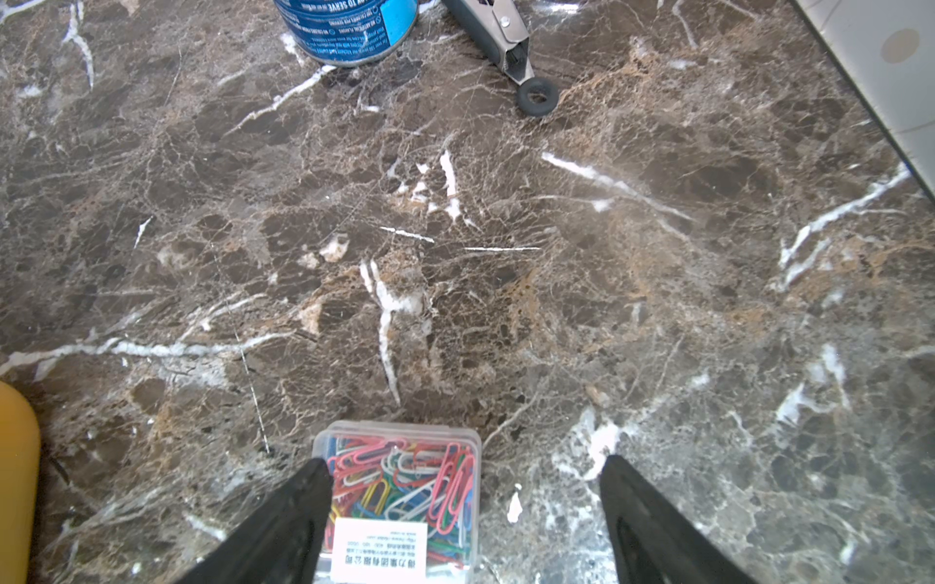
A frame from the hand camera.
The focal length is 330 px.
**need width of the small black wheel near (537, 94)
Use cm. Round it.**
2 cm

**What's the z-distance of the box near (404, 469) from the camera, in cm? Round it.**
13 cm

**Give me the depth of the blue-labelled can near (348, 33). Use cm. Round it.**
18 cm

